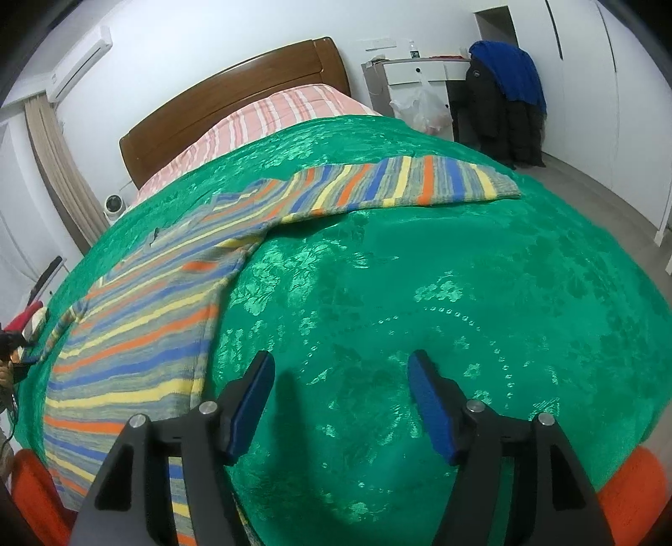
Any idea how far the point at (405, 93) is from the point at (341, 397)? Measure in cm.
174.4 centimetres
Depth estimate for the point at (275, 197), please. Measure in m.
0.321 metres
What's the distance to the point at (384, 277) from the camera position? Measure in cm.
16.0 centimetres
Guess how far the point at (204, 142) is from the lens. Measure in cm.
135.9 centimetres
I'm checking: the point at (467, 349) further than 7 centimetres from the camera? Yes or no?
Yes
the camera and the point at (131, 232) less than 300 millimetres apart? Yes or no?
No
